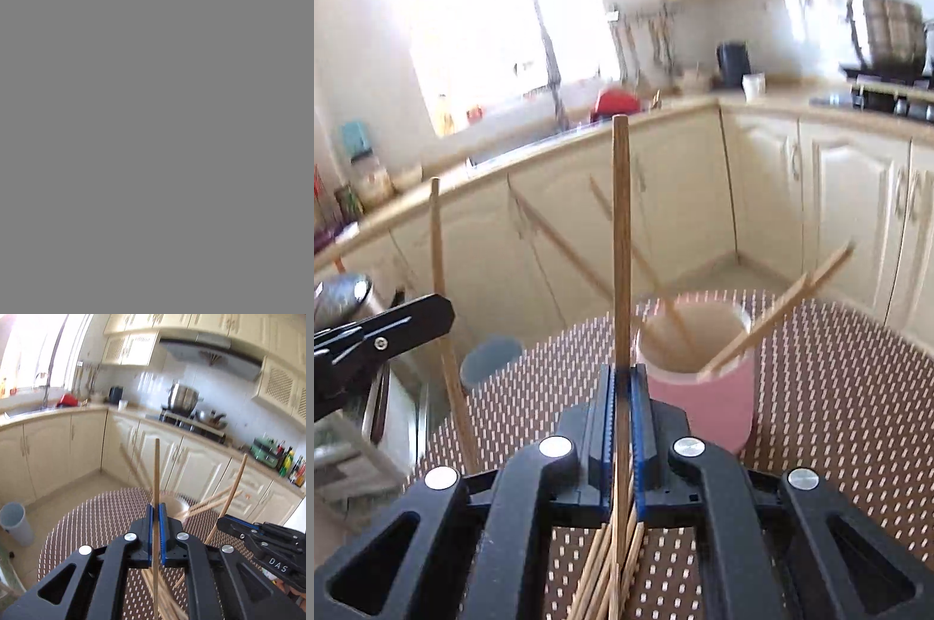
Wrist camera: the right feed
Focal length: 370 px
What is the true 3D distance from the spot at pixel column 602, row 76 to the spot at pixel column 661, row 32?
Roughly 0.43 m.
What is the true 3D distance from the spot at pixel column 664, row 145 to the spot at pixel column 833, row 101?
Roughly 0.65 m.
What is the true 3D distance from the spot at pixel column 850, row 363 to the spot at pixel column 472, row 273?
Roughly 1.16 m.
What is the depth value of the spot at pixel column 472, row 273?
Roughly 1.19 m.
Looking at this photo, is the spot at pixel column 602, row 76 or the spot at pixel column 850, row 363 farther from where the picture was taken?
The spot at pixel column 602, row 76.
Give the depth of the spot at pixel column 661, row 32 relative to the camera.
Roughly 1.58 m.
